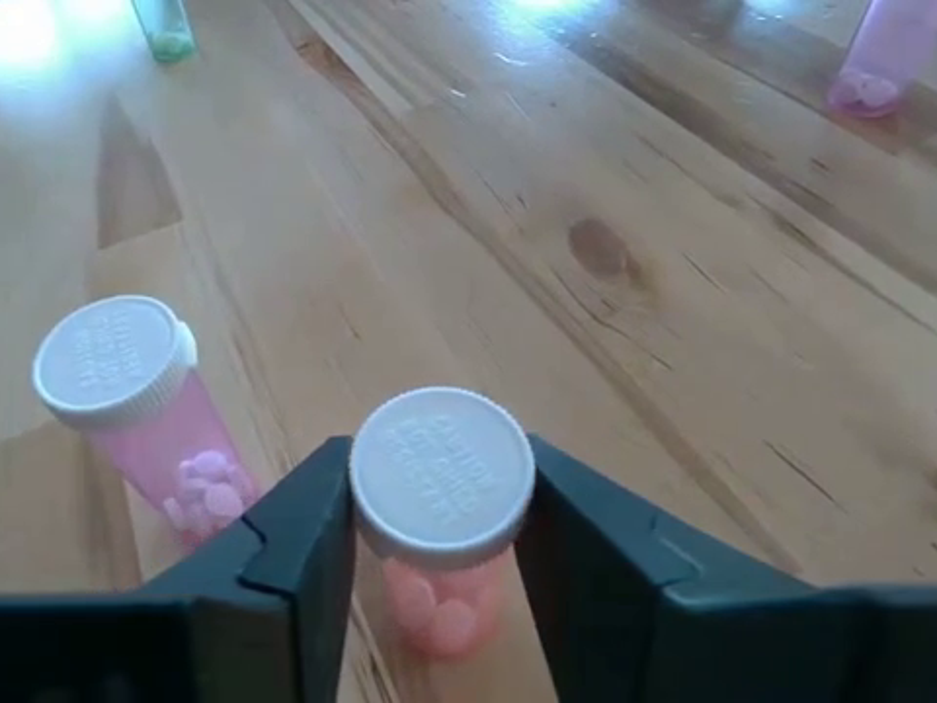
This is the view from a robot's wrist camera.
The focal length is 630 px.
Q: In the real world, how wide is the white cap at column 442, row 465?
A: about 25 mm
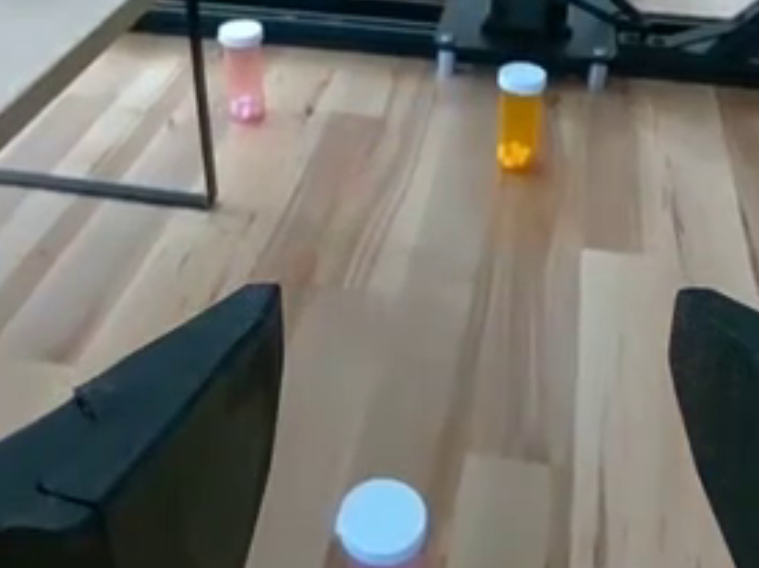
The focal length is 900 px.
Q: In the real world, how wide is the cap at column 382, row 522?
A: about 27 mm
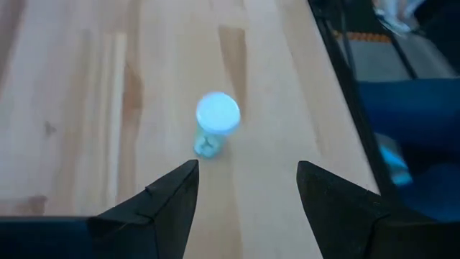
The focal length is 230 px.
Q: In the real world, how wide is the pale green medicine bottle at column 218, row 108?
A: about 26 mm
